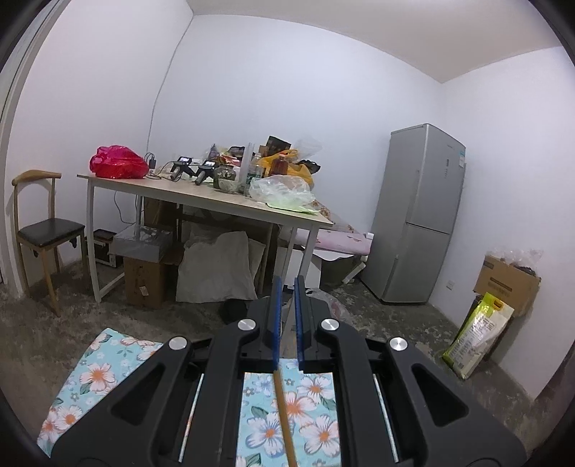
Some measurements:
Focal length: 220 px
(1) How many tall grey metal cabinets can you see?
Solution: I can see one tall grey metal cabinet.
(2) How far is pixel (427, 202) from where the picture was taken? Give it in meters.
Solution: 1.59 m
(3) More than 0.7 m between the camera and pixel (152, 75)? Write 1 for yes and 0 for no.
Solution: 1
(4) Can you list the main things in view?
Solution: A chair, a cluttered table, a red bag, a metal cabinet, cardboard boxes and a floral cloth.
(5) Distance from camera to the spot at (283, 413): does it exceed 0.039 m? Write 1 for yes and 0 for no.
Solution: 1
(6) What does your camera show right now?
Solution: My dark gripper is over a white cloth with a floral pattern, and beyond it is a room with white walls, a cluttered table, a chair and a grey metal cabinet.
